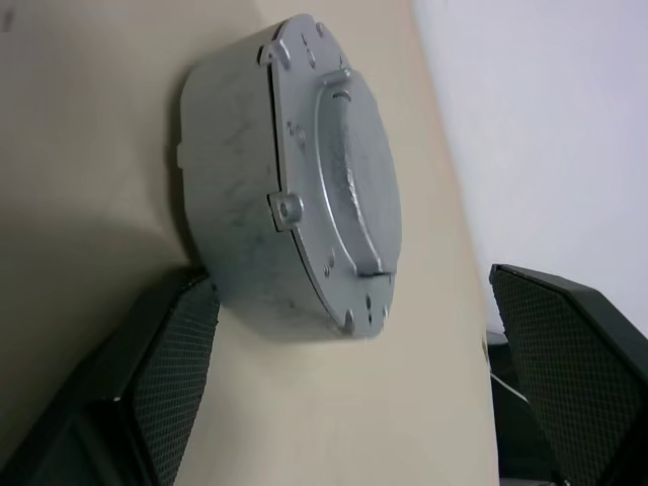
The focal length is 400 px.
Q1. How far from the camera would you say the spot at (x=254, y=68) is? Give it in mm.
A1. 86

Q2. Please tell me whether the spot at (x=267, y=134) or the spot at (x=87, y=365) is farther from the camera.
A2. spot at (x=267, y=134)

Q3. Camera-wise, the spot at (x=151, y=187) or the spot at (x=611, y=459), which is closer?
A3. spot at (x=611, y=459)

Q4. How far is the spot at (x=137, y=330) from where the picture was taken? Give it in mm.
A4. 65

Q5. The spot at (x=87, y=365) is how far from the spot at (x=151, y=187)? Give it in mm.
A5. 45

